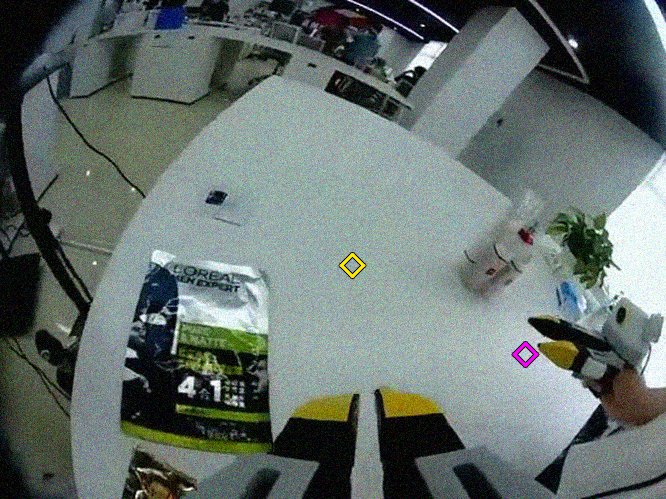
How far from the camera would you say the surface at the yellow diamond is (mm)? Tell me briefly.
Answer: 295 millimeters, roughly.
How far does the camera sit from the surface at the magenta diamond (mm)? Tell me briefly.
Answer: Depth: 327 millimeters.
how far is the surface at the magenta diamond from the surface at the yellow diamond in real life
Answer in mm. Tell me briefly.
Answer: 355 millimeters or so.
